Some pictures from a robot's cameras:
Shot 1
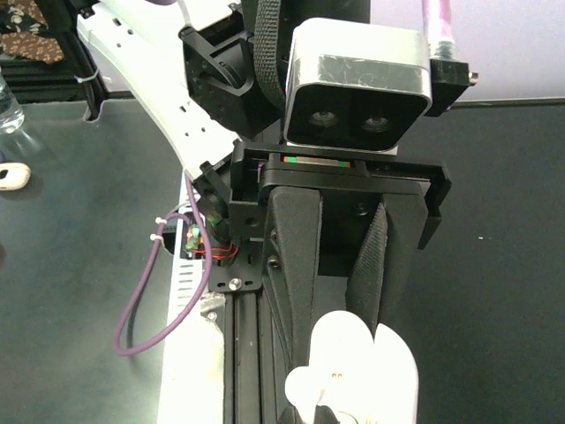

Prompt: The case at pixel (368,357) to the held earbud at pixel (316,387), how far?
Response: roughly 0.028 m

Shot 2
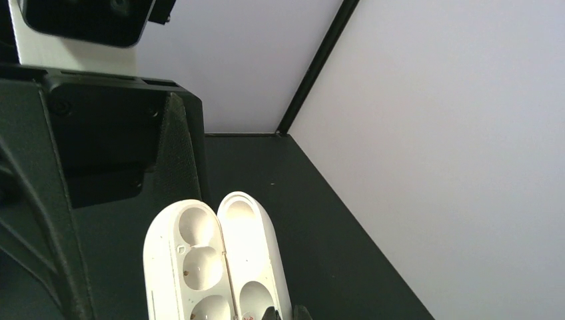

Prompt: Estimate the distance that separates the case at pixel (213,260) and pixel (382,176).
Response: roughly 0.704 m

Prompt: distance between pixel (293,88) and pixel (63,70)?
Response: roughly 0.838 m

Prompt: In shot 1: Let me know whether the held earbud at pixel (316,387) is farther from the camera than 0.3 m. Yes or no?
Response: no

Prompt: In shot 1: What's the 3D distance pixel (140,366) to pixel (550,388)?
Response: roughly 0.480 m

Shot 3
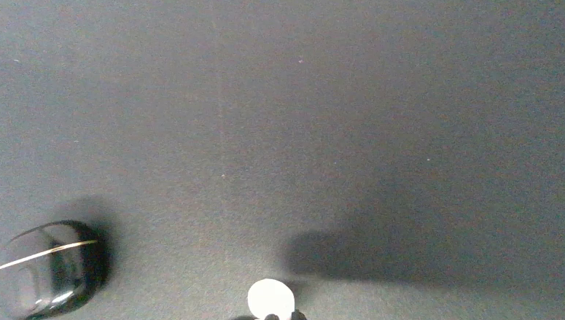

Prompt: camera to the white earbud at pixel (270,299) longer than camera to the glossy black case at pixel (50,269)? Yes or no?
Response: no

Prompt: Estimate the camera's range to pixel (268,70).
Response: roughly 0.148 m

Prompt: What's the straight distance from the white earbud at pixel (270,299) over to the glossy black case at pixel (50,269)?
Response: roughly 0.107 m

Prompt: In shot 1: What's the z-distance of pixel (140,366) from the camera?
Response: roughly 0.448 m

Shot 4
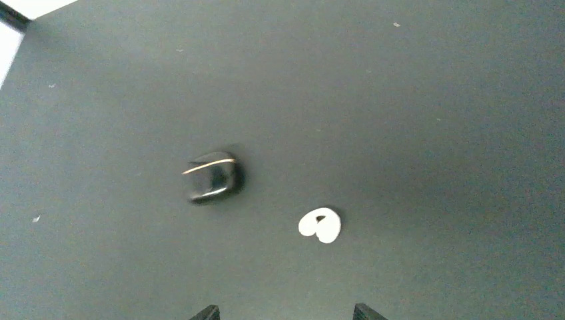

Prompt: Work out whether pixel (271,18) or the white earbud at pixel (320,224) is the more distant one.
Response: pixel (271,18)

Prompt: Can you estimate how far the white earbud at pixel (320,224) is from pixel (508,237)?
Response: roughly 0.112 m

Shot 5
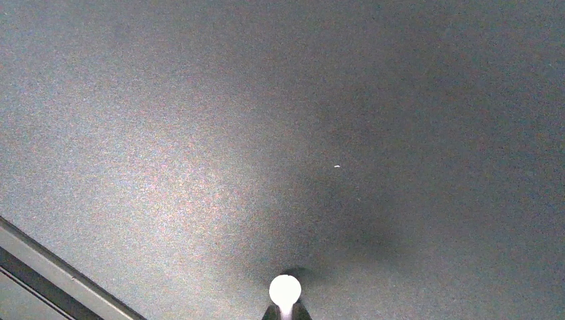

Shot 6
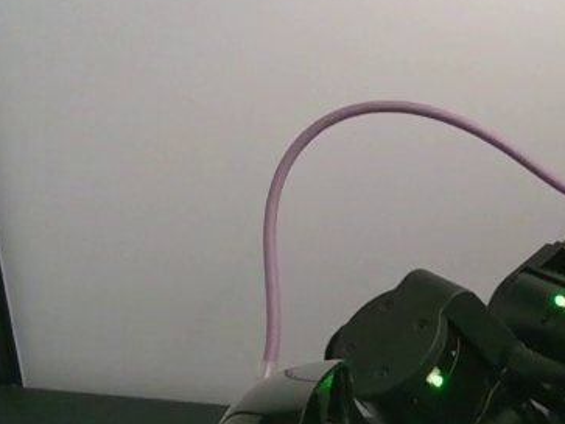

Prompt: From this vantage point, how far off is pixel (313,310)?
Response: roughly 0.830 m

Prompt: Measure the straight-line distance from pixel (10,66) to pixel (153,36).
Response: roughly 0.186 m

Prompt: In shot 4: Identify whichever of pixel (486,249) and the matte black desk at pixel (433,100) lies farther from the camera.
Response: the matte black desk at pixel (433,100)

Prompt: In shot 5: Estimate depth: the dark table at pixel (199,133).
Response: roughly 0.120 m

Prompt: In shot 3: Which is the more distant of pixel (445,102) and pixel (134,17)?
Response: pixel (134,17)

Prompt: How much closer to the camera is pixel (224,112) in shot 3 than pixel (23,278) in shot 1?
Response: 0.359 m

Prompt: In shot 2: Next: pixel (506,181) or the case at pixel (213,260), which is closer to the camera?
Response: the case at pixel (213,260)

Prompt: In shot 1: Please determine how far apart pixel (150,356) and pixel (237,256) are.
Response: roughly 0.158 m

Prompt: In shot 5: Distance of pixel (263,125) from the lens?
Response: roughly 0.118 m

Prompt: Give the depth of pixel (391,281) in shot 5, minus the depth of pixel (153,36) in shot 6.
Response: -0.683 m

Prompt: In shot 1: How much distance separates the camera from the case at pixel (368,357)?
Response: roughly 0.135 m

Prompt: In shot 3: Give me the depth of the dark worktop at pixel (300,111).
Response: roughly 0.141 m

